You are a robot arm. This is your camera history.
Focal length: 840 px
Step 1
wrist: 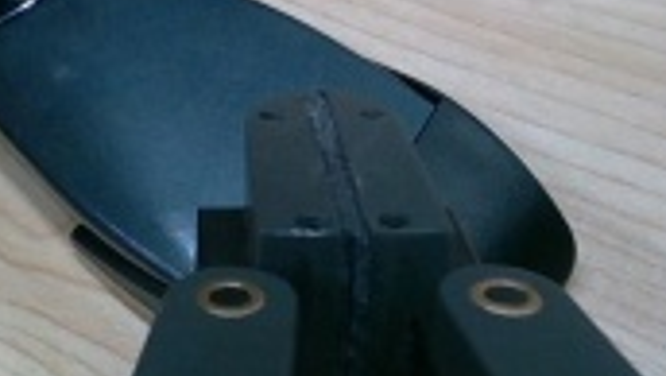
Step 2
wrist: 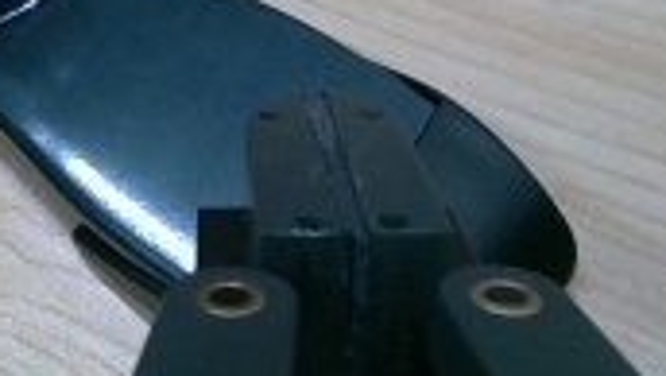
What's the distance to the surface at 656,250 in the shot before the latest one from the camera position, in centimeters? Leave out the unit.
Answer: 12.3
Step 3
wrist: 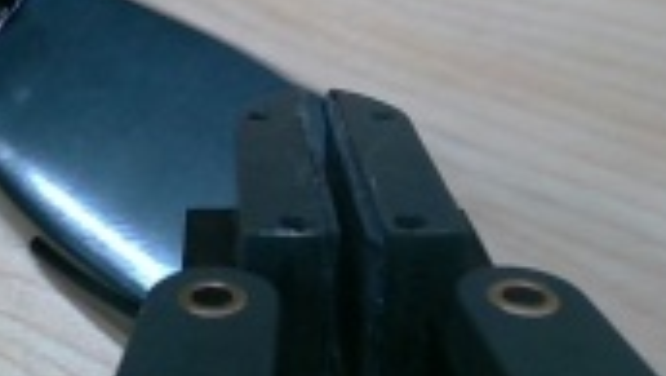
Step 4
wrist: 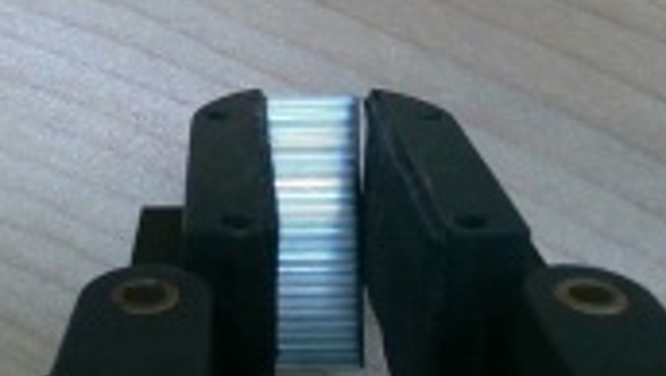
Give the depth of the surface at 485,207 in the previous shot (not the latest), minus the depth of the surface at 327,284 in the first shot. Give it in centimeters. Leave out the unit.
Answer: 6.6
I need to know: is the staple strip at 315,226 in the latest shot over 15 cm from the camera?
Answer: nope
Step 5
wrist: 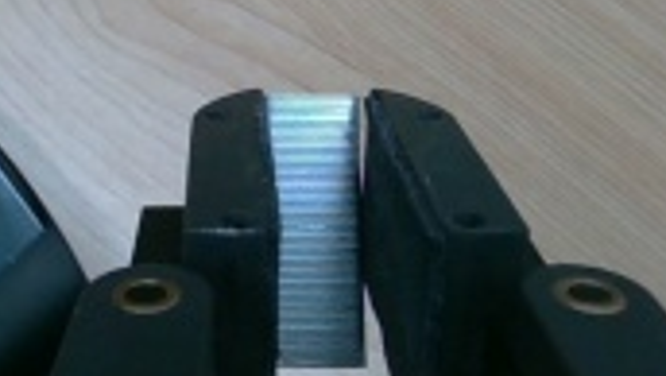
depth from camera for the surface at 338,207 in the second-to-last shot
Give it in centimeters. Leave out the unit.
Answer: 10.3
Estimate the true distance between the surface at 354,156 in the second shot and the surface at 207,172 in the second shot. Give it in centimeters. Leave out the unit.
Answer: 3.9
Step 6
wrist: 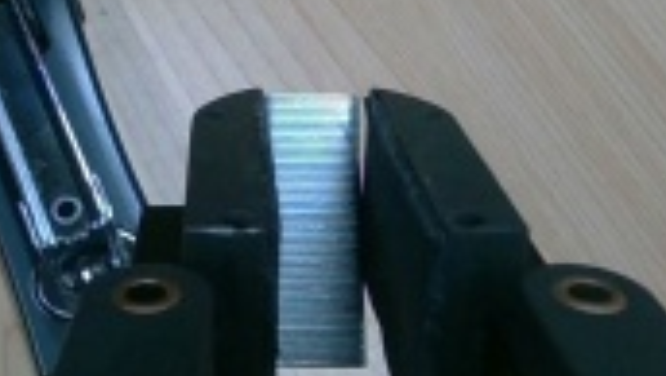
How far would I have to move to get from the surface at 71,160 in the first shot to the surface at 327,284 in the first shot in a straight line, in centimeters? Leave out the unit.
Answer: 6.5
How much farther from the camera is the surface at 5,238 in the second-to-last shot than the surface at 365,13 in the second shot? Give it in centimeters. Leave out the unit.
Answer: 3.4
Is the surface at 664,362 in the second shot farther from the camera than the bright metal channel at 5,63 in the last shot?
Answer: nope
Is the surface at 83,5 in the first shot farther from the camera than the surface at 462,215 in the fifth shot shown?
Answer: yep
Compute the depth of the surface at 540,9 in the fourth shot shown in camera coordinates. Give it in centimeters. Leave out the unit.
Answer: 13.6
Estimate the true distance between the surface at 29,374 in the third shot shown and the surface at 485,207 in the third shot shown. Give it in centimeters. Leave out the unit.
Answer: 7.9
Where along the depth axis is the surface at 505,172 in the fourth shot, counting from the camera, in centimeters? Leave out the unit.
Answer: 13.0
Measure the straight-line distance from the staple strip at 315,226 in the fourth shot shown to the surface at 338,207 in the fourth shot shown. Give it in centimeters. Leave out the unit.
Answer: 0.4
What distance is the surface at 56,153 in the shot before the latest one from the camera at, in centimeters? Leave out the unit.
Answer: 21.2
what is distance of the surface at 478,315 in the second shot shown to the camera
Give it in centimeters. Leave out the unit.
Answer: 6.7
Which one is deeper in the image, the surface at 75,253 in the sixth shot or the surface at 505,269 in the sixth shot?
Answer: surface at 75,253 in the sixth shot
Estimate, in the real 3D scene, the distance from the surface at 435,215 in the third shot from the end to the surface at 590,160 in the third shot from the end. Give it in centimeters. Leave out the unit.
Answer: 6.1
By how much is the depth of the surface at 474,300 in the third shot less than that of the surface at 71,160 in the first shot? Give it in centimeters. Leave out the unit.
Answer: 6.0
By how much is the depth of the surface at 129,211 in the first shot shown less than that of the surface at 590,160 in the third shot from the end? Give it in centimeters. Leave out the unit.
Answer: 2.0
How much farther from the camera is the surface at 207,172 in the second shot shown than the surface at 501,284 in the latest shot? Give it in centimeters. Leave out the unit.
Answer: 3.8
